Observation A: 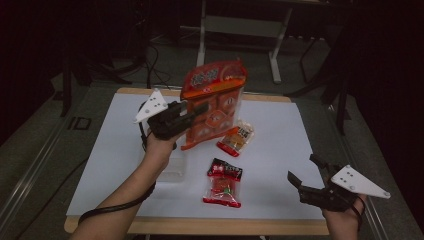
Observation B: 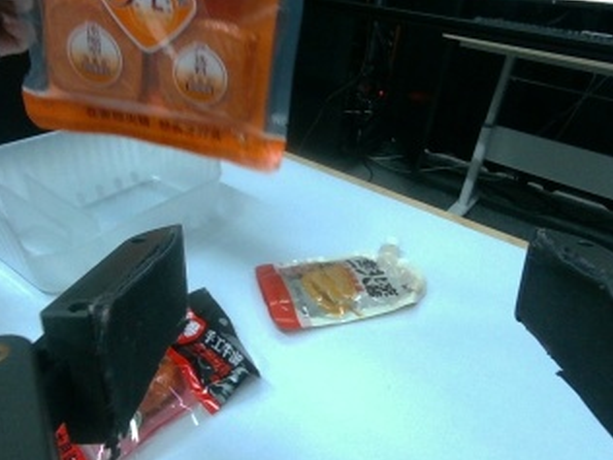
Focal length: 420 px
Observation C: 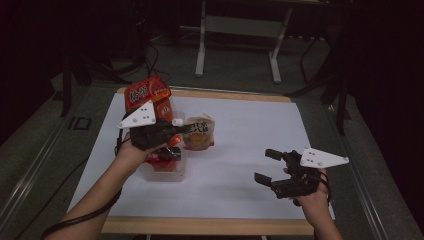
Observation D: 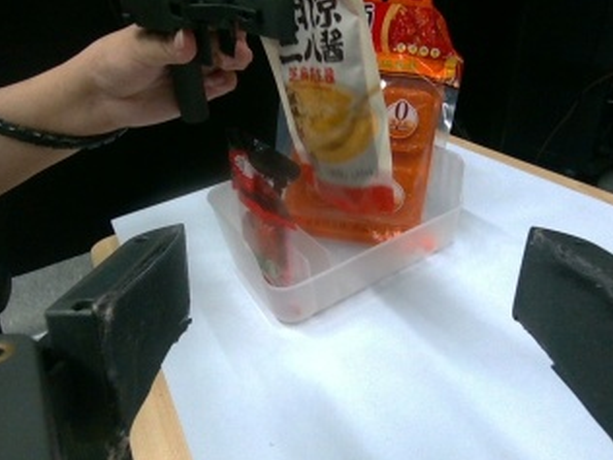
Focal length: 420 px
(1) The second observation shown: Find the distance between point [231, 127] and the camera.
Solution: 25.8 cm or so.
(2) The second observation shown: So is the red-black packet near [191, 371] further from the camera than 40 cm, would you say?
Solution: No.
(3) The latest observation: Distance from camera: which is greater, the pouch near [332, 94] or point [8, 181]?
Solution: Point [8, 181], by depth.
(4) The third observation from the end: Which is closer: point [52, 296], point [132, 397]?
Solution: Point [132, 397] is in front.
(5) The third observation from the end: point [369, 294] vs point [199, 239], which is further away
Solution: The farther one is point [199, 239].
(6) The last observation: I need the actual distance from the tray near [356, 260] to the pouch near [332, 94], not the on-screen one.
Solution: 17.5 cm
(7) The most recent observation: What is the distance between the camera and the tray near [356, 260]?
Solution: That's 37.6 cm.
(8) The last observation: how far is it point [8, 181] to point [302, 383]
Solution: Close to 30.7 cm.
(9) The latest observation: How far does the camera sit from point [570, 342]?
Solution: Depth: 7.5 cm.
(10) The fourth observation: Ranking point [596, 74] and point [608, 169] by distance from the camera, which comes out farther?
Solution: Point [608, 169].
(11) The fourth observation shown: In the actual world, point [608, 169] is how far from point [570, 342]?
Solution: Roughly 196.6 cm in a straight line.
